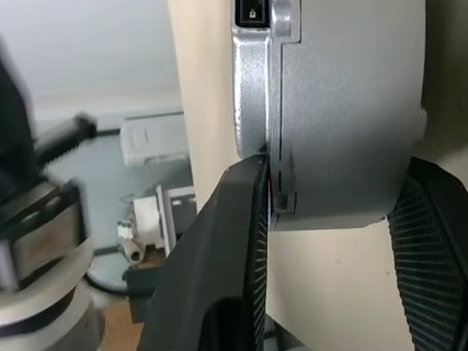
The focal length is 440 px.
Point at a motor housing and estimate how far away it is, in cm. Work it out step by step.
Position in the image: (341, 42)
Endpoints: (232, 43), (424, 44)
Apparent size = √((424 - 232)² + (44 - 43)²) = 192 px
Actual size ≈ 3.5 cm
Depth = focal length · actual size / apparent size = 440 · 3.5 / 192 = 8.0 cm
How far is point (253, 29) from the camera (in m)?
0.083
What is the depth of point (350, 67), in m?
0.074
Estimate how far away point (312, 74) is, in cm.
7.4
